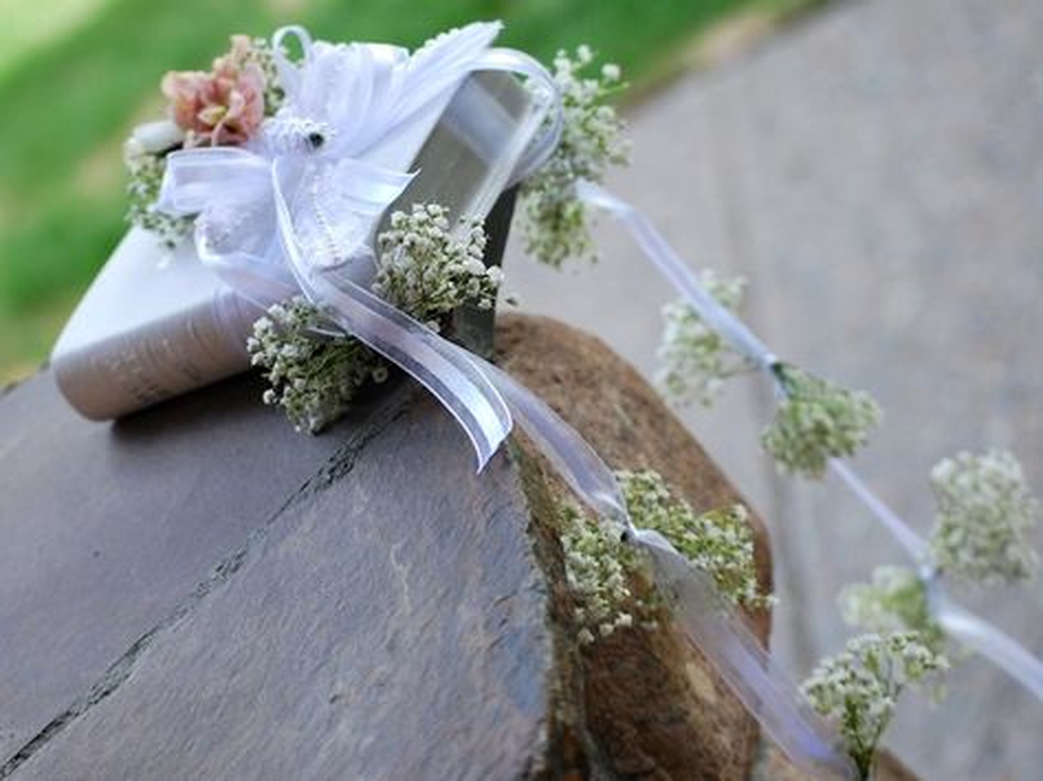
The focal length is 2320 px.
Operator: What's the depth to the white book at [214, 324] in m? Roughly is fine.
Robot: Approx. 0.69 m
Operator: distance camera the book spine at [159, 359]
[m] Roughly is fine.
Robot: Approx. 0.70 m
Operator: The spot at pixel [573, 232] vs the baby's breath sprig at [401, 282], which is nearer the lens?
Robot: The baby's breath sprig at [401, 282]
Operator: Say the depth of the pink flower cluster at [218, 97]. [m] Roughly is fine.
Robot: Approx. 0.71 m
